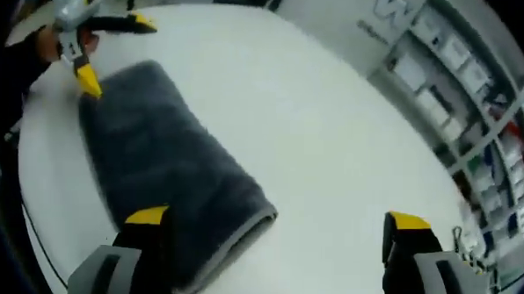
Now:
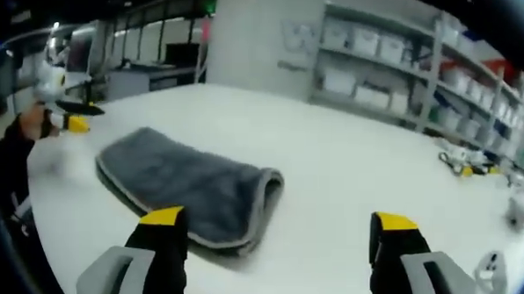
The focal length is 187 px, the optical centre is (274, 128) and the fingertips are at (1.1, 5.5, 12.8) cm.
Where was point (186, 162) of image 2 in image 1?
[166, 140]
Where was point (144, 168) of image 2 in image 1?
[119, 129]
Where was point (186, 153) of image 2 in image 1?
[175, 122]
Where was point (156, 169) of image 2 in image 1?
[127, 135]
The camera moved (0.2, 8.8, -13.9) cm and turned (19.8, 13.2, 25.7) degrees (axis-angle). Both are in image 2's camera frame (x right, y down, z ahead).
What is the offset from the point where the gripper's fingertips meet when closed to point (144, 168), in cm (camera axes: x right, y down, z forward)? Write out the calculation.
Match in image 1: (119, 129)
Lens distortion: too large to triangulate
Estimated depth ≈ 25.2 cm
Right of the camera ≈ -21.7 cm
Down from the camera ≈ 6.6 cm
From the fingertips = (right, down, depth) - fingertips = (-21.7, 6.6, 25.2) - (1.1, 5.5, 12.8) = (-22.8, 1.1, 12.4) cm
Between the fingers? no
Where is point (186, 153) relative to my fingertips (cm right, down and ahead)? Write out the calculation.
Match in image 1: (175, 122)
Lens distortion: noticeable, but triangulation still works here
Corrected for the turn = (175, 122) rotated by (-19.8, -13.2, -25.7) degrees = (124, 261)
Shift in y = 261 - 153 = 108 px
Pixels from centre = 261 - 128 = 133 px
Depth = (focal length × move down - pixels from centre × move ahead) / shift = (187 × 8.8 - 133 × (-13.9)) / 108 = (1645.6 - (-1848.7)) / 108 = 3494.3 / 108 = 32.4 cm
Right of the camera ≈ -16.6 cm
Down from the camera ≈ 4.6 cm
From the fingertips = (right, down, depth) - fingertips = (-16.6, 4.6, 32.4) - (1.1, 5.5, 12.8) = (-17.7, -0.9, 19.6) cm
Between the fingers? no
